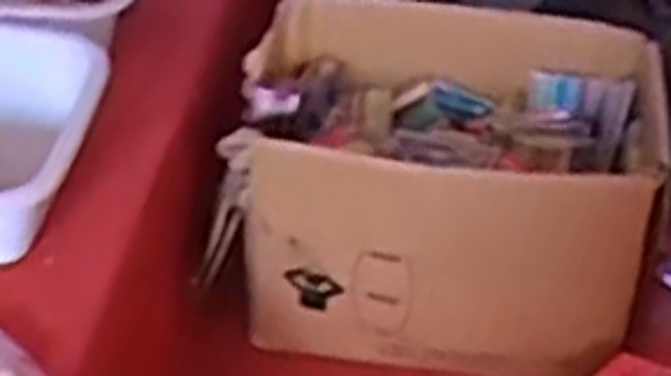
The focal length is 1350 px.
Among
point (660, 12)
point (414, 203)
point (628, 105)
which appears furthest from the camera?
point (660, 12)

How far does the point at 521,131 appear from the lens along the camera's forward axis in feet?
3.660

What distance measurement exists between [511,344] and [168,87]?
0.337 m

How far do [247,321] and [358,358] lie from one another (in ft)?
0.311

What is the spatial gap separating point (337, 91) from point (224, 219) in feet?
0.570

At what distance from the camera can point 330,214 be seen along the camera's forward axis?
1.003m

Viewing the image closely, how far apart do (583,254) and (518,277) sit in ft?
0.172

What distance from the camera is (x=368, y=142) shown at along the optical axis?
3.566ft

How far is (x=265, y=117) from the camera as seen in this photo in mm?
1038

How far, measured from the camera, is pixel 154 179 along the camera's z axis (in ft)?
3.447

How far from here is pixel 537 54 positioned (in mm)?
1117

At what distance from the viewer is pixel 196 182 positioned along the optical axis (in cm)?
108.2

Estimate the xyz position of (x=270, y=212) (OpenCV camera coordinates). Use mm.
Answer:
(-49, 18, 1020)

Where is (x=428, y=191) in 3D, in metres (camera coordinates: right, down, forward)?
(0.065, 0.003, 0.967)

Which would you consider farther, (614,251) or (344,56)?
(344,56)

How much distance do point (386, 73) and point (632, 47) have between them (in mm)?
205

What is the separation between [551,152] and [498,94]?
94 mm

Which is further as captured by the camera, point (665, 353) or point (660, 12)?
point (660, 12)

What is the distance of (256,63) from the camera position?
110.0 cm

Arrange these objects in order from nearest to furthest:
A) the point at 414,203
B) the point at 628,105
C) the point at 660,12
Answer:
the point at 414,203 < the point at 628,105 < the point at 660,12

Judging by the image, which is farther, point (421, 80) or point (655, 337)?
point (421, 80)

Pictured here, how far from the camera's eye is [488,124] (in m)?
1.134

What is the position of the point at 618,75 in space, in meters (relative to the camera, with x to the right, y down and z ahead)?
(0.223, -0.089, 1.093)
